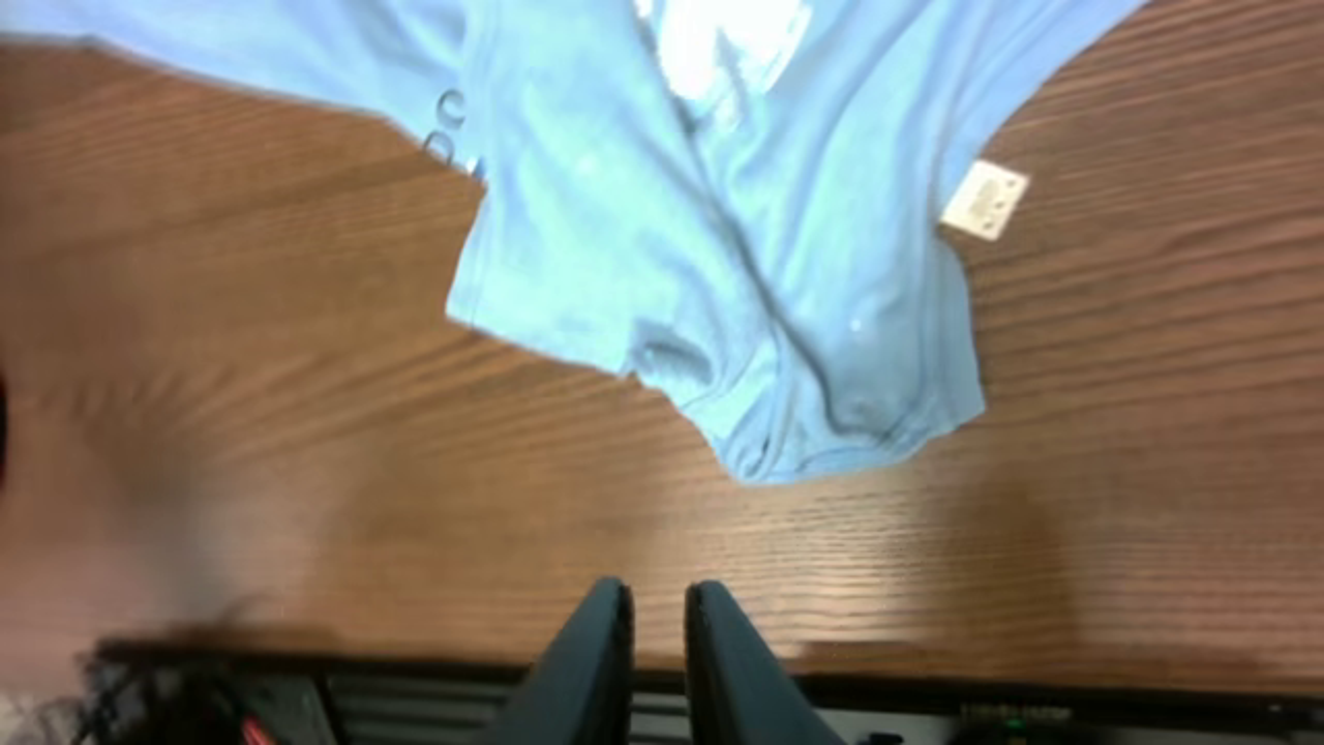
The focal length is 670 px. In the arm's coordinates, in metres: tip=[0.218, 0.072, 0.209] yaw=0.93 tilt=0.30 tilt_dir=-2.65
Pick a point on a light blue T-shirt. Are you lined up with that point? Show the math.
Light blue T-shirt: pixel (718, 145)
Spot straight below the gripper: (790, 306)
Offset right in the image ≈ -0.035 m
Offset up in the image ≈ 0.067 m
Image right, in the arm's axes = (cos(yaw), sin(yaw)) = (cos(0.93), sin(0.93)) = (0.598, 0.802)
Image up, in the arm's axes = (-sin(yaw), cos(yaw)) = (-0.802, 0.598)
Move = offset right × image right + offset up × image up = -0.035 × (0.598, 0.802) + 0.067 × (-0.802, 0.598) = (-0.075, 0.012) m
New position = tip + move = (0.218, 0.072) + (-0.075, 0.012) = (0.143, 0.084) m
Length of the move = √((-0.075)² + 0.012²) = 0.076 m
Lined up (within 0.02 m)? 0.076 ≥ 0.02, so no
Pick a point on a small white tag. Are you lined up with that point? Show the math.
Small white tag: pixel (981, 205)
Spot straight below the gripper: (790, 306)
Offset right in the image ≈ 0.071 m
Offset up in the image ≈ 0.045 m
Image right, in the arm's axes = (cos(yaw), sin(yaw)) = (cos(0.93), sin(0.93)) = (0.598, 0.802)
Image up, in the arm's axes = (-sin(yaw), cos(yaw)) = (-0.802, 0.598)
Move = offset right × image right + offset up × image up = 0.071 × (0.598, 0.802) + 0.045 × (-0.802, 0.598) = (0.006, 0.084) m
New position = tip + move = (0.218, 0.072) + (0.006, 0.084) = (0.224, 0.156) m
Length of the move = √(0.006² + 0.084²) = 0.084 m
Lined up (within 0.02 m)? 0.084 ≥ 0.02, so no
